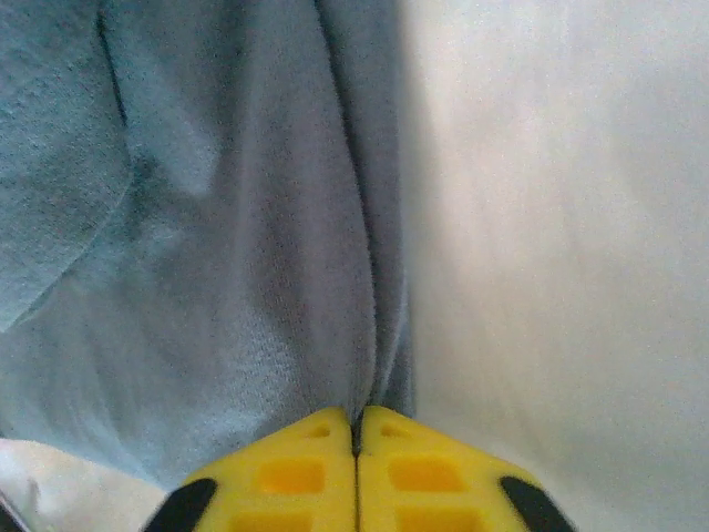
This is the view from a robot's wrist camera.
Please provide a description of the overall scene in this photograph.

A soft, grey-blue piece of fabric with several folds lies on a pale surface, occupying the left side of the view. The yellow fingers of a gripper extend from the bottom edge and meet at the lower edge of the fabric. The right side of the view shows mostly bare, pale surface.

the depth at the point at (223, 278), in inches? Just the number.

5.0

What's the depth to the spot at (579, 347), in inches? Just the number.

3.1

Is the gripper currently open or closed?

The gripper is closed, with the tips of its fingers brought together.

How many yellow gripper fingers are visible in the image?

Two yellow gripper fingers are visible.

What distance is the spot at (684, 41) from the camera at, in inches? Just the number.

2.4

